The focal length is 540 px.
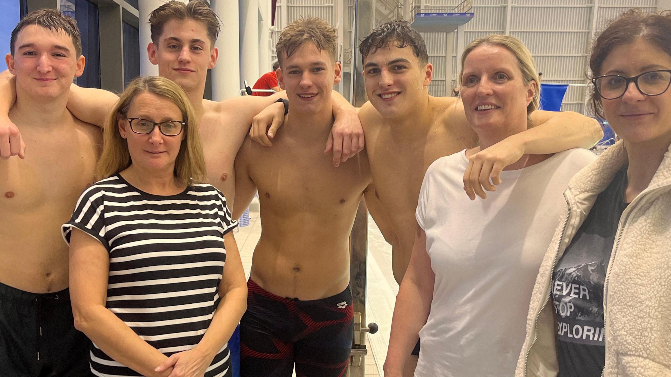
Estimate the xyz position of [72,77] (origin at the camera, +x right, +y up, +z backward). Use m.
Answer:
(-1.02, 0.43, -2.17)

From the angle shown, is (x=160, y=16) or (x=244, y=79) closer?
(x=160, y=16)

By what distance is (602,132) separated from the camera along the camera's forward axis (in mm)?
1854

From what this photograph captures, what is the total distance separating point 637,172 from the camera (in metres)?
1.23

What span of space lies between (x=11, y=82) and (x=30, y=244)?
63 centimetres

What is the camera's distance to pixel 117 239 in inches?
69.0

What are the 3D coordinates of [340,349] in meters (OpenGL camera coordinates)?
(0.02, -0.79, -2.63)

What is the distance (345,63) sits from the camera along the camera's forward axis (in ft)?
50.1

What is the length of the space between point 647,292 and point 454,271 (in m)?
0.60

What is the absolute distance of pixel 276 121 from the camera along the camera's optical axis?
253 cm

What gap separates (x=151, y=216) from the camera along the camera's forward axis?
5.94 feet

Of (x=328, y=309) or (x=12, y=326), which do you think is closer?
(x=12, y=326)

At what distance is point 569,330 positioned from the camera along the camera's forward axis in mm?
1257

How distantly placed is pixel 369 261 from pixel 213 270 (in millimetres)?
5814

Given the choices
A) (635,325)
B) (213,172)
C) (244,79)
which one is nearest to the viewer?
(635,325)

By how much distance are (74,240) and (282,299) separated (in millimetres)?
1057

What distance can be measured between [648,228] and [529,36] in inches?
1015

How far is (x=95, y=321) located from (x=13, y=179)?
0.77 meters

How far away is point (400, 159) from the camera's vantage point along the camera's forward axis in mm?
2393

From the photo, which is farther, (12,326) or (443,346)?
(12,326)

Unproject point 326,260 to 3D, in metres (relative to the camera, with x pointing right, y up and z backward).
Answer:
(-0.04, -0.36, -2.64)

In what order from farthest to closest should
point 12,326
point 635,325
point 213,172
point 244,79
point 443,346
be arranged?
point 244,79, point 213,172, point 12,326, point 443,346, point 635,325

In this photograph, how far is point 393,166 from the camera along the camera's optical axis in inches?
94.7
